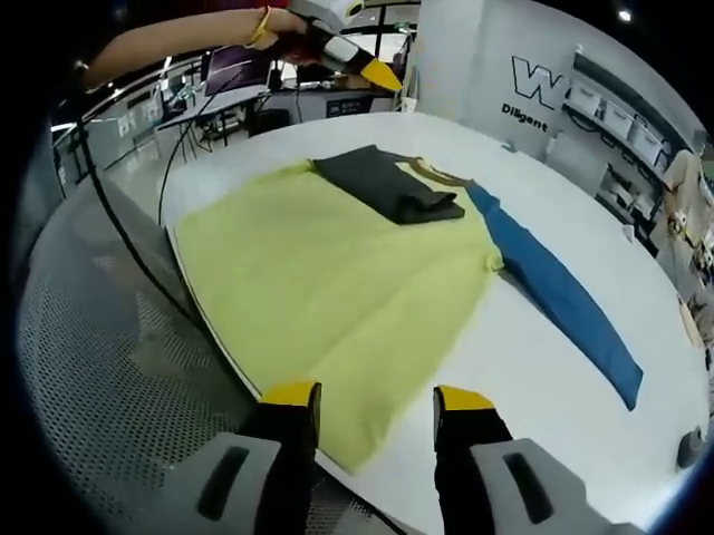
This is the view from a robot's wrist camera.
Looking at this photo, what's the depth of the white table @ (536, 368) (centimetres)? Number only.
16.7

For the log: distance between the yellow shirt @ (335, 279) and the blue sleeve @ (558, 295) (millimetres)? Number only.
272

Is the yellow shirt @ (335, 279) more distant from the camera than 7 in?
yep

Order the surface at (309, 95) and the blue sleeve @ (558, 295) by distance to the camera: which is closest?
blue sleeve @ (558, 295)

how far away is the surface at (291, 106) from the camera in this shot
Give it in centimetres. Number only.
194.5

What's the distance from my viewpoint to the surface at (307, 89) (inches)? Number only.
69.9

